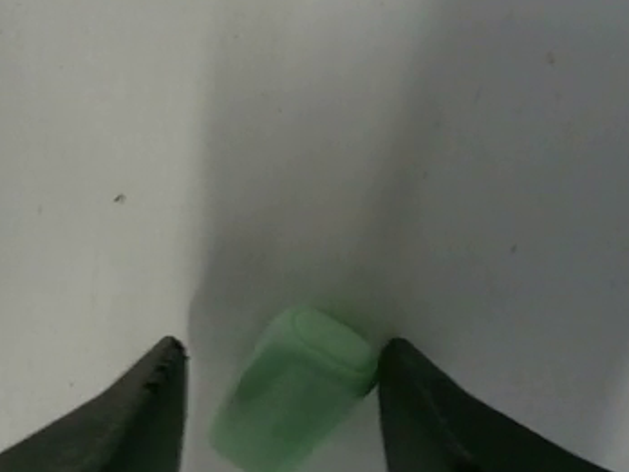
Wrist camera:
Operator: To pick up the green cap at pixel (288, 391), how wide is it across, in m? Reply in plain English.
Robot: 0.022 m wide.
